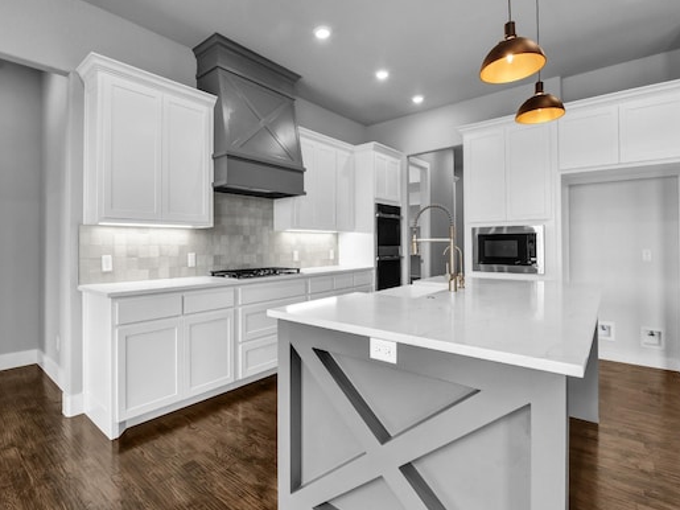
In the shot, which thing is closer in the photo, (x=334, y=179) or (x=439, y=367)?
(x=439, y=367)

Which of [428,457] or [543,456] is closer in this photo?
[543,456]

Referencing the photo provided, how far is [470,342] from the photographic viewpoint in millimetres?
1232

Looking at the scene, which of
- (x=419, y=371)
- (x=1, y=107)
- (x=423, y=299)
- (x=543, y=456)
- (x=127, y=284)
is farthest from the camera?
(x=1, y=107)

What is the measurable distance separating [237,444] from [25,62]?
2955 millimetres

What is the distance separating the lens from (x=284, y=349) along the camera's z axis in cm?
175

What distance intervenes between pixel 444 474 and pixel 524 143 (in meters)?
3.68

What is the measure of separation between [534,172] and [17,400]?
514 centimetres

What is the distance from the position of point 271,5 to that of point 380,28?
97cm

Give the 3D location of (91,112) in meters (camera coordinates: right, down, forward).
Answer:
(-1.80, -1.03, 2.59)

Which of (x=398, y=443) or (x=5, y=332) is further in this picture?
(x=5, y=332)

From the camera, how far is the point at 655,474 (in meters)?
2.27

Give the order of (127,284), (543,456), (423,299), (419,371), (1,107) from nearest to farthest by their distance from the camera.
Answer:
(543,456)
(419,371)
(423,299)
(127,284)
(1,107)

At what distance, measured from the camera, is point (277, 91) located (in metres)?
3.87

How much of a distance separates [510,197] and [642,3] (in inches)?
72.9

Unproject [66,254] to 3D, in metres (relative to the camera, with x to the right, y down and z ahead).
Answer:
(-2.06, -0.01, 2.75)

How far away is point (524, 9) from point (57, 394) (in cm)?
492

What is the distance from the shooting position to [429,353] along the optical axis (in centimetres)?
134

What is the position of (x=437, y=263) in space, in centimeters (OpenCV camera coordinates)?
(134, 10, 549)

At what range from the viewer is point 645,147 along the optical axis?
353 cm

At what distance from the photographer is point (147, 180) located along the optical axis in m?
2.80

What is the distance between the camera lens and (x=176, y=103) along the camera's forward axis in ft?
9.71

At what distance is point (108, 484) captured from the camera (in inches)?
78.4
